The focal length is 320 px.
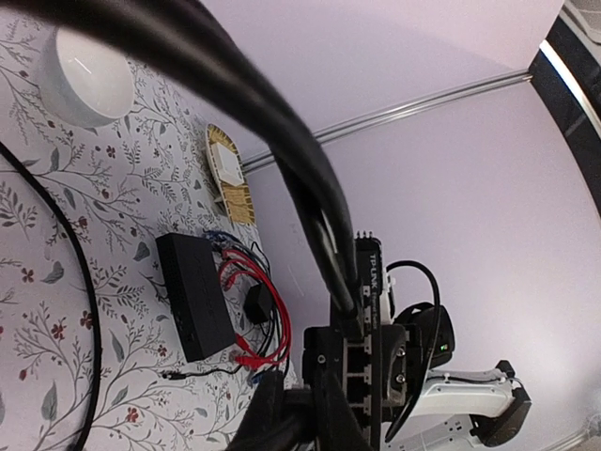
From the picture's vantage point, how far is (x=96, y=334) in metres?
0.229

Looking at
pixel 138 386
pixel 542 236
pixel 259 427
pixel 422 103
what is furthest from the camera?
pixel 422 103

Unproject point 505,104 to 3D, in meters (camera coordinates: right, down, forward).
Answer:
(0.627, -0.351, 0.783)

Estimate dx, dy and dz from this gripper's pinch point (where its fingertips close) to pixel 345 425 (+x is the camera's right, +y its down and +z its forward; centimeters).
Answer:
(1.0, -0.6, -3.2)

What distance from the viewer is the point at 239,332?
1.656ft

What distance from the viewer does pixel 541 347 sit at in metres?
0.613

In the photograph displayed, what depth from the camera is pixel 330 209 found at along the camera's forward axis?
0.260 ft

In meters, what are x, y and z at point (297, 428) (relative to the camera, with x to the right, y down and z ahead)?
(0.000, 0.053, 0.070)

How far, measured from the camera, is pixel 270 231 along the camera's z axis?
85.9 cm

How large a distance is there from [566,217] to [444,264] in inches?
15.80

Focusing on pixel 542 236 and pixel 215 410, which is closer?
pixel 215 410

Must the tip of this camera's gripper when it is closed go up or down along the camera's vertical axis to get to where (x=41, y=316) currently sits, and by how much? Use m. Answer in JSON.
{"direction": "down", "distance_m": 0.021}

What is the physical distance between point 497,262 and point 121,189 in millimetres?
814

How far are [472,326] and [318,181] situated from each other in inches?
31.18

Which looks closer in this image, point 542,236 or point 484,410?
point 484,410

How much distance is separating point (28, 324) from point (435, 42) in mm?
832

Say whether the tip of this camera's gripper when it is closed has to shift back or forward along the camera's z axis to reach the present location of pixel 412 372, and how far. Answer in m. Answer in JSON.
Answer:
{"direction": "forward", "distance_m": 0.135}

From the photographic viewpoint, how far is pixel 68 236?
0.779 feet

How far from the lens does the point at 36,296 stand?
185mm

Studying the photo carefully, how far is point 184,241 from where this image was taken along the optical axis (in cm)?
39.5

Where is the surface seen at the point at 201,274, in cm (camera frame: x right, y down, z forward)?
(-12.8, 7.2, 41.0)

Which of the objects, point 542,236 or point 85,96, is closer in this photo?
point 85,96

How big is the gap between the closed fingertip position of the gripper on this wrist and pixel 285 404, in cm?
1.8

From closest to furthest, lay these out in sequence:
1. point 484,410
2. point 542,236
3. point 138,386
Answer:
point 138,386 < point 484,410 < point 542,236

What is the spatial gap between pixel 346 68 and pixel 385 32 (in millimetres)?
123

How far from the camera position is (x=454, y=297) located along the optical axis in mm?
711

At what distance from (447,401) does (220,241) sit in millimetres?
427
